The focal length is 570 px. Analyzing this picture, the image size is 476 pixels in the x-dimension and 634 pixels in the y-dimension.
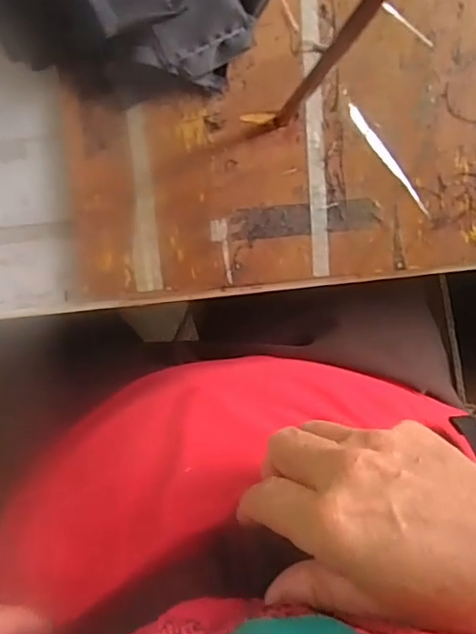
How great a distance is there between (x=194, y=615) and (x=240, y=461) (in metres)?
0.076

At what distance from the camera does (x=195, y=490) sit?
27.9cm

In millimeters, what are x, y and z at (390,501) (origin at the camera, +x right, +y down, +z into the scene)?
(53, 65, 203)

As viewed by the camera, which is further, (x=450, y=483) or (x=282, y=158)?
(x=282, y=158)

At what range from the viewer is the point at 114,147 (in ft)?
1.019

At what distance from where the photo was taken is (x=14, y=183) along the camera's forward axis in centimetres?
31.7

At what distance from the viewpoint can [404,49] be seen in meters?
0.320

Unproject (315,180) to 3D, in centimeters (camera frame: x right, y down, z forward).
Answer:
(4.4, -7.7, 32.6)

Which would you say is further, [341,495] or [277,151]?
[277,151]

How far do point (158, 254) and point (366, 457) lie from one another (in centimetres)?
16.7

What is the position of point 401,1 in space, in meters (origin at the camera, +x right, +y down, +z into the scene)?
(0.089, -0.172, 0.314)

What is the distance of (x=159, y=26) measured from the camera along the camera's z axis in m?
0.279

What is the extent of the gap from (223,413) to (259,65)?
190 millimetres

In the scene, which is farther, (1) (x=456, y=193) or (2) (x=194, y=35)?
(1) (x=456, y=193)

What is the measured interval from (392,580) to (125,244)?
0.214 metres

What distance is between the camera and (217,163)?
319 mm

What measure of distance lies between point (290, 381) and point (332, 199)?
10.8 cm

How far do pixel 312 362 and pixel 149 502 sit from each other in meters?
0.145

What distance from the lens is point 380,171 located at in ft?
1.084

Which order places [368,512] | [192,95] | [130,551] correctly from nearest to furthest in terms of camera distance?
[368,512] → [130,551] → [192,95]

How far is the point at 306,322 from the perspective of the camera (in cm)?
41.0

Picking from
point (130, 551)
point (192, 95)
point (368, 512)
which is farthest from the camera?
point (192, 95)

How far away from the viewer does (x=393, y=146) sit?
32.6 cm
